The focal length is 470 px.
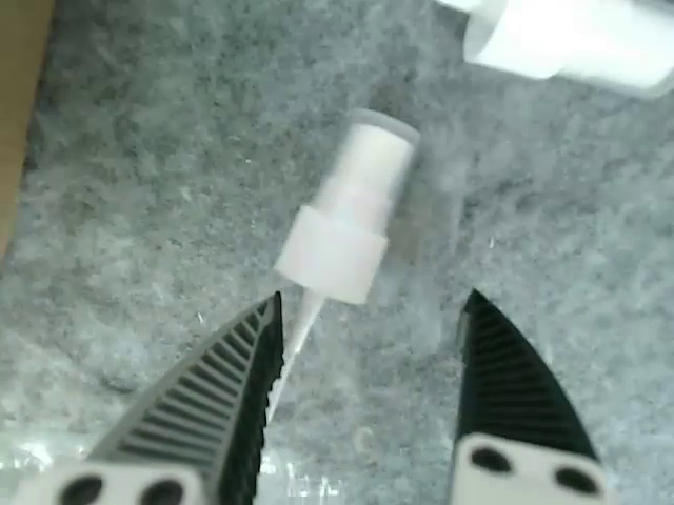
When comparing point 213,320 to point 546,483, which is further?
point 213,320

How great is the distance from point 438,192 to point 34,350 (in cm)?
12.8

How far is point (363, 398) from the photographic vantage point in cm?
15.5

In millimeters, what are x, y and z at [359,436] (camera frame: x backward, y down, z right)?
(-163, 61, 8)

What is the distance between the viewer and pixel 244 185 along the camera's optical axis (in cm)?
12.1

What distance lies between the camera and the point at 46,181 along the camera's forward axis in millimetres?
120

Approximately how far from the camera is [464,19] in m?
0.103

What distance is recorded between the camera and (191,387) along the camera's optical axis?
0.316 ft

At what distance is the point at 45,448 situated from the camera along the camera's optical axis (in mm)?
165

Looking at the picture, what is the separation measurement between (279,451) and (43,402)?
79 mm

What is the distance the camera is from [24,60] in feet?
0.333

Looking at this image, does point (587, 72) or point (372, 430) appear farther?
point (372, 430)

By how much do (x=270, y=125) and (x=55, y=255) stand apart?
7.0cm

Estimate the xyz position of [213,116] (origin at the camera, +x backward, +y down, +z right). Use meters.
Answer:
(-0.112, -0.033, -0.029)

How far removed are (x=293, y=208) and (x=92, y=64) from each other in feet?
0.183

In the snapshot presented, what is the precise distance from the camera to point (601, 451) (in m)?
0.168

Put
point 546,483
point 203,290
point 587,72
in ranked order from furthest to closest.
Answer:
point 203,290, point 587,72, point 546,483

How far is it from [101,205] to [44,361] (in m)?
0.059

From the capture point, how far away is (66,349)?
145mm

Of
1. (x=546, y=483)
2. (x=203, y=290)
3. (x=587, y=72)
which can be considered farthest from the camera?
(x=203, y=290)

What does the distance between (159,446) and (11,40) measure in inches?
3.34

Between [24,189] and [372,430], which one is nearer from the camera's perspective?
[24,189]

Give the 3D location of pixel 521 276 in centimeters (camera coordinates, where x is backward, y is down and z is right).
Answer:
(-13.4, 0.5, 5.2)
